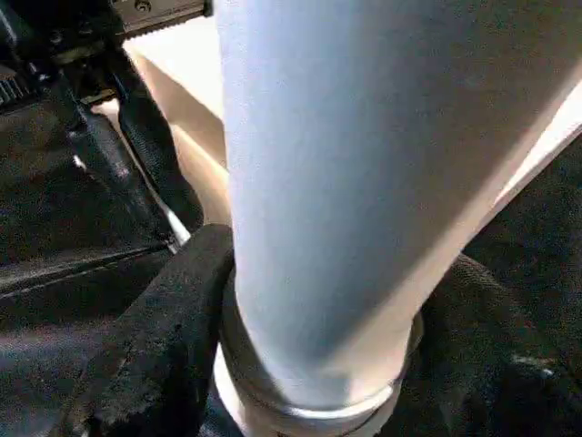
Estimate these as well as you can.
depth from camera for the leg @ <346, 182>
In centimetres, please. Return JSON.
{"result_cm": 4.5}
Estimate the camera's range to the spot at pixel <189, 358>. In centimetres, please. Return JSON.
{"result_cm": 6.5}
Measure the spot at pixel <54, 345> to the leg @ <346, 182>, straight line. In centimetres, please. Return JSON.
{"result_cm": 14.7}
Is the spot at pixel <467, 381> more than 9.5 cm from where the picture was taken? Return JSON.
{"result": false}
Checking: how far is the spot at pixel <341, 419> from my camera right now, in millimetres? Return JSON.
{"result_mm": 78}
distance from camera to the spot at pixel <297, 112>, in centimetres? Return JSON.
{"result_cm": 4.2}
